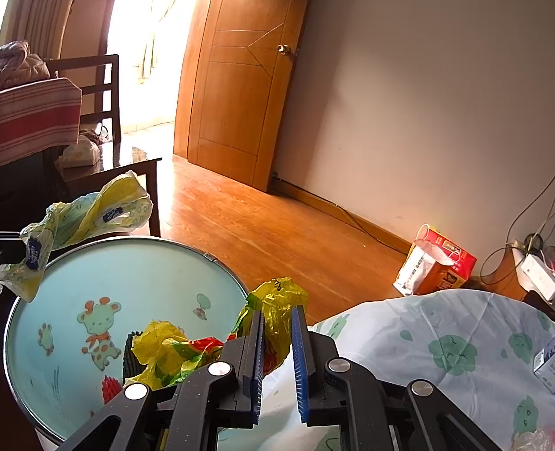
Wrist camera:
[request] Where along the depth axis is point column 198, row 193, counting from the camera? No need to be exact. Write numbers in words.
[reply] One hundred seventy-one centimetres.
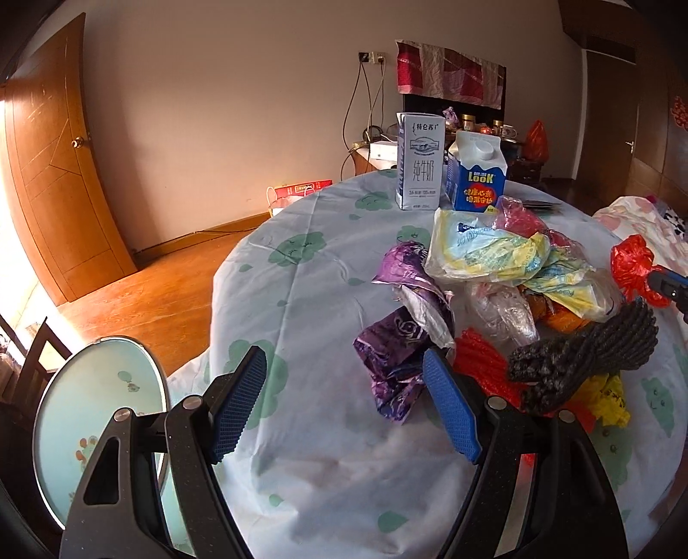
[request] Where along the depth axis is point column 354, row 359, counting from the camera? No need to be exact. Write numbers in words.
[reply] Seventeen centimetres.
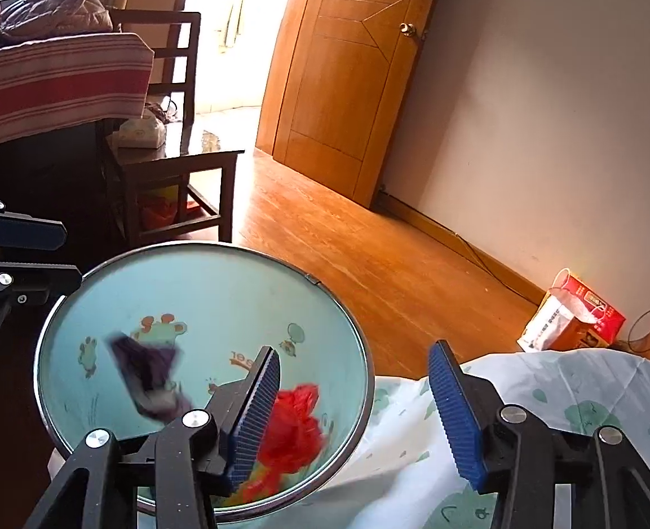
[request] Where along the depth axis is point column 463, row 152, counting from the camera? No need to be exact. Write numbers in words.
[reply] One hundred fifty-three centimetres.
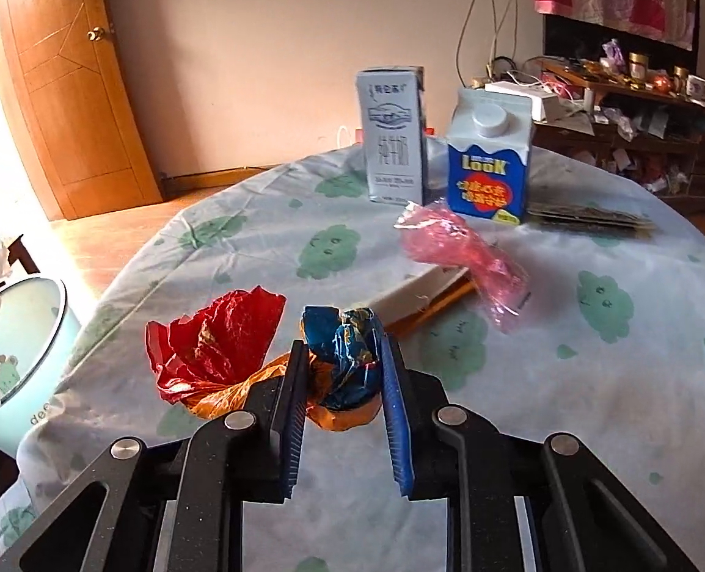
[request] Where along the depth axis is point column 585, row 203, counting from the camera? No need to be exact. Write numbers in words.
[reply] Thirty-two centimetres.
